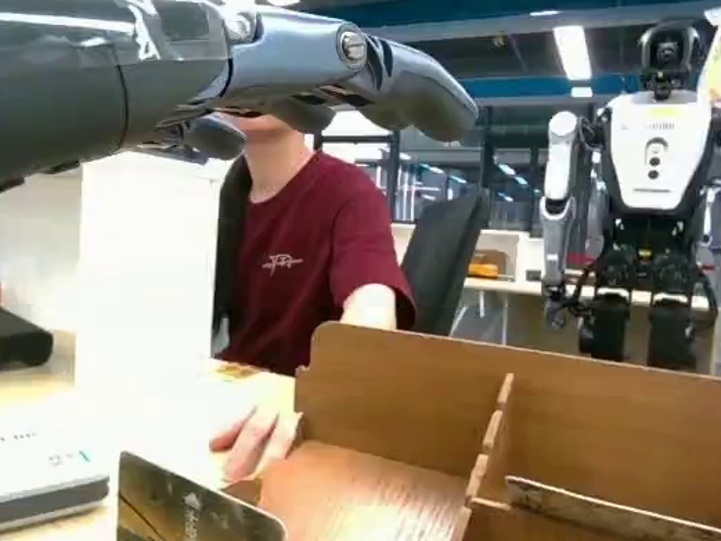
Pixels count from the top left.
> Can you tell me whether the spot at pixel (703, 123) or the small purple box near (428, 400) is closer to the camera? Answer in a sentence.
This photo doesn't show any small purple box.
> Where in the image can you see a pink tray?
I'd need a view that shows the pink tray, and this one doesn't.
